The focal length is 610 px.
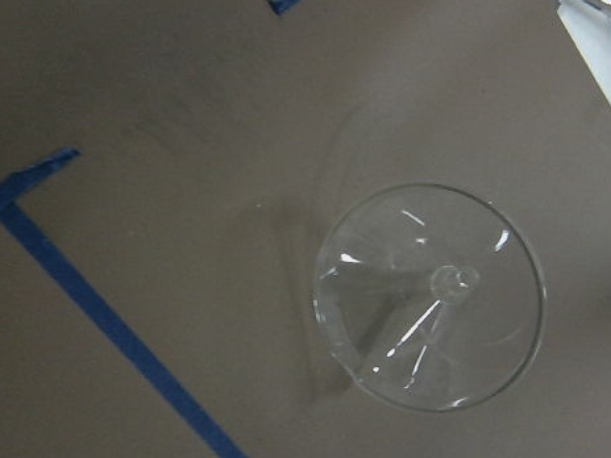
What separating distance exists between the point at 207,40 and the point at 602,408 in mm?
367

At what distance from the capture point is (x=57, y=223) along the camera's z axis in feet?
0.880

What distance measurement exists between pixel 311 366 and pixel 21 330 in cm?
14.2

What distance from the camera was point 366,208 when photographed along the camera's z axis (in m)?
0.352

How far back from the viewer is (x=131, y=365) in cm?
27.7

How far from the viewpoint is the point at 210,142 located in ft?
1.012

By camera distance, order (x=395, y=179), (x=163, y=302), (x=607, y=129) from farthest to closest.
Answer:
(x=607, y=129), (x=395, y=179), (x=163, y=302)

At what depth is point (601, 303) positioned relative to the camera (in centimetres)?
44.8

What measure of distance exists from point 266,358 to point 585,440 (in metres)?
0.254

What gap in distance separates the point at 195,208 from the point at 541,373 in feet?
0.856

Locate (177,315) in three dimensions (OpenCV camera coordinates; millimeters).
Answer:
(-61, 41, 290)

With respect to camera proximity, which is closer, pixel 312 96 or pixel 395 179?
pixel 312 96

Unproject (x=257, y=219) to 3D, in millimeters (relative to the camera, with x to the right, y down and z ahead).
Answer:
(-25, -5, 317)

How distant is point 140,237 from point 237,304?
2.31 inches

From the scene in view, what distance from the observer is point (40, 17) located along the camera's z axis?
27.5 cm

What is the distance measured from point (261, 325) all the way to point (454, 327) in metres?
0.132

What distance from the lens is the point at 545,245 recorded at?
0.425m

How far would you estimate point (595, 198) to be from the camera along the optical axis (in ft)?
1.505

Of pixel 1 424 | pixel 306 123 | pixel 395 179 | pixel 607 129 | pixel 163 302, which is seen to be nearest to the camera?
pixel 1 424

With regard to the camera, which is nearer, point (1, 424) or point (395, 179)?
point (1, 424)

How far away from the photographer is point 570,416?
1.371 ft

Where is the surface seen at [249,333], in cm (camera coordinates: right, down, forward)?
(-2.8, 5.3, 30.7)
